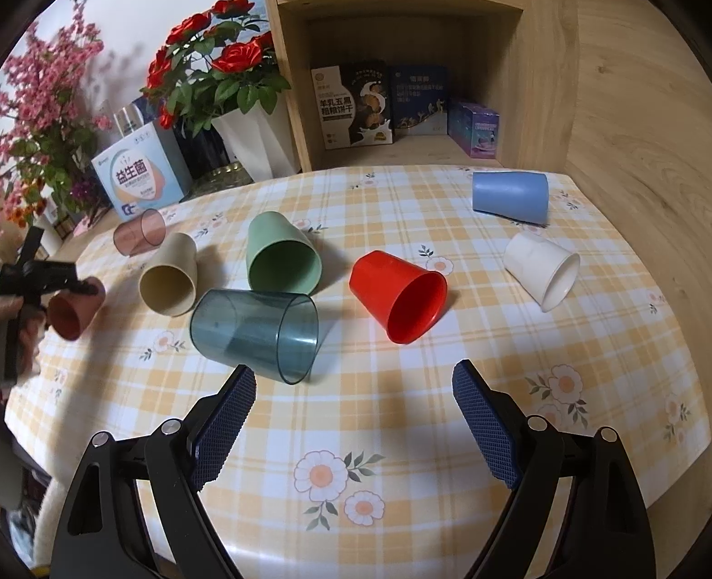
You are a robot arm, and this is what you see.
> Measure how far the spot at <179, 281> and the spot at <458, 246> are from each other. Give it in cm.
about 34.6 centimeters
> Determine whether the spot at <197, 206> is positioned at a distance of less than 80 centimeters from the camera.
yes
> how far away is the spot at <179, 281> from the camera in this shot
Give it in cm.
about 30.9 centimeters
> camera distance: the spot at <400, 471> less than the spot at <169, 102>?
yes
> Camera distance of the spot at <426, 215> in cm?
about 36.1 centimeters
> How far off is the spot at <458, 246> from whoever took this picture in cm?
about 31.3 centimeters
